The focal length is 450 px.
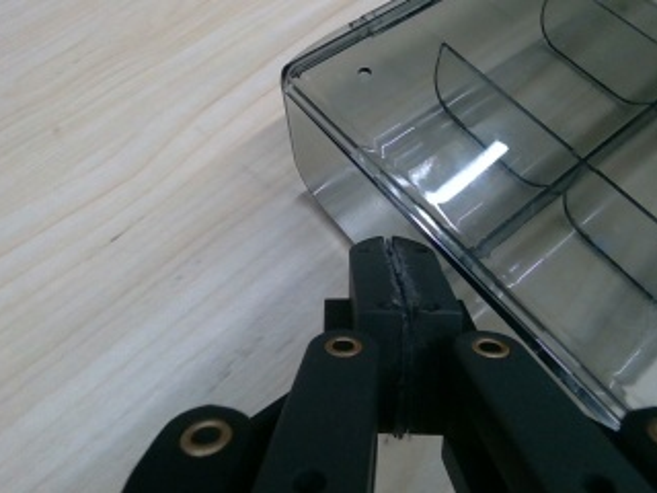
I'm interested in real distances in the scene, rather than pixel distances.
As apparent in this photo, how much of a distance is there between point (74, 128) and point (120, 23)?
0.186 ft

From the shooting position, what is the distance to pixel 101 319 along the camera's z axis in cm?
13.9

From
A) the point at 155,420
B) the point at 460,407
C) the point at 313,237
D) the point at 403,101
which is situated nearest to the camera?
the point at 460,407

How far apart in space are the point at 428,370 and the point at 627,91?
161 mm

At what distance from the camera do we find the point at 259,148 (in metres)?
0.164

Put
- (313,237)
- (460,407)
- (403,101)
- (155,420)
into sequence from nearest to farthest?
1. (460,407)
2. (155,420)
3. (313,237)
4. (403,101)

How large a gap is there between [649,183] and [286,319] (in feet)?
0.446

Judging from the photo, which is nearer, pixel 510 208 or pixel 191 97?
pixel 510 208

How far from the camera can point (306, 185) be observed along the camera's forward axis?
0.156 meters

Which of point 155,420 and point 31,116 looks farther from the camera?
point 31,116

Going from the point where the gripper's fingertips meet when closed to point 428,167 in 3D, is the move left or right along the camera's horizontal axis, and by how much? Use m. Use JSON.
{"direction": "right", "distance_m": 0.020}

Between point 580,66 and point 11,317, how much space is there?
0.224 metres

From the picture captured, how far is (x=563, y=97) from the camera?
17.0cm

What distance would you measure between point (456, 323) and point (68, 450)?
0.366 feet

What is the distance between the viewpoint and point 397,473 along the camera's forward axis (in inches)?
4.55

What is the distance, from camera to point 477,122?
0.166 m

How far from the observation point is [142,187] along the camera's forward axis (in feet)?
0.518

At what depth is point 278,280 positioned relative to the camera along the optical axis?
142mm

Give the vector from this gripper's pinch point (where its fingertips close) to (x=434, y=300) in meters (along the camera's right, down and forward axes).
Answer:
(0.005, 0.002, -0.032)

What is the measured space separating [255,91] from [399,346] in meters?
0.131

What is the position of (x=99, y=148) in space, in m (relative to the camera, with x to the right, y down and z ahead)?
(-0.083, -0.036, 0.166)

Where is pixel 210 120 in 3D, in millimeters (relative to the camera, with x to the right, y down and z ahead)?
(-44, -48, 170)

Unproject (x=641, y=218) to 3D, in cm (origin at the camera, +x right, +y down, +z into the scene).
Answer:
(10.8, -1.0, 14.7)

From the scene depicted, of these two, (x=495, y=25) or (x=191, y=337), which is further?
(x=495, y=25)

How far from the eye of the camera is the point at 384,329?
0.079 metres

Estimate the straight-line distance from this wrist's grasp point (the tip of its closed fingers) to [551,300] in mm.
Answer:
60

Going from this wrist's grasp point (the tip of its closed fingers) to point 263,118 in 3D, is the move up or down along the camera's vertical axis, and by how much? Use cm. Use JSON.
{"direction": "up", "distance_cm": 5.6}
